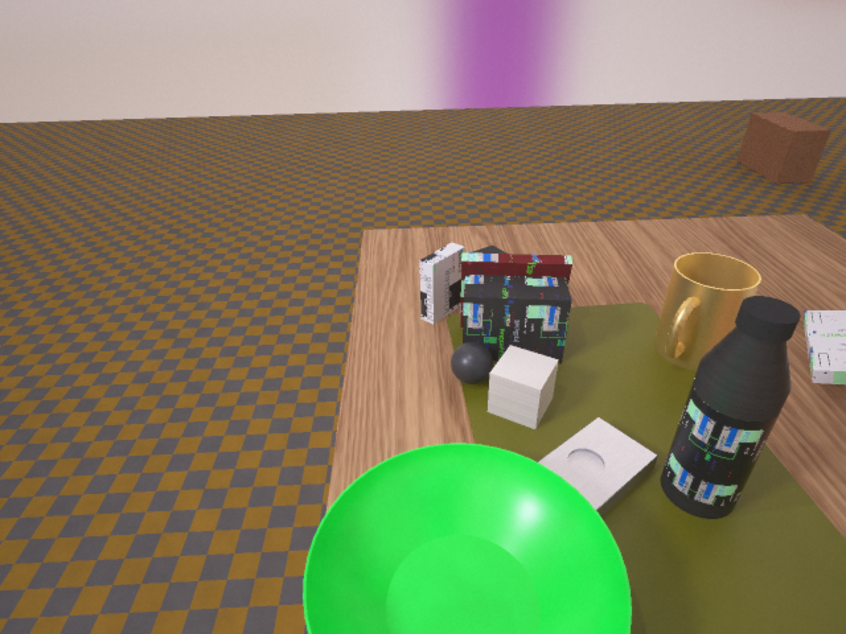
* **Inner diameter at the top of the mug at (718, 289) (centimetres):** 6.9
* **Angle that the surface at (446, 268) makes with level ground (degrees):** 90
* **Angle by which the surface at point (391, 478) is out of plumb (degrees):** 35
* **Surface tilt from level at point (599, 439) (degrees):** 0
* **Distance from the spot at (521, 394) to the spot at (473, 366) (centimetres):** 5.6
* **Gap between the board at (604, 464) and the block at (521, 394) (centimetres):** 3.3
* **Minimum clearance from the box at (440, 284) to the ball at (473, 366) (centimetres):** 8.3
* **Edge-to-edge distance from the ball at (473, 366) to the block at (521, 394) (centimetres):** 1.2
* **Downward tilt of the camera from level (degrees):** 34
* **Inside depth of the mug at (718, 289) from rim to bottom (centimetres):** 8.3
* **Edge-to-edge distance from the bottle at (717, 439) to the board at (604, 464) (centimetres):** 0.6
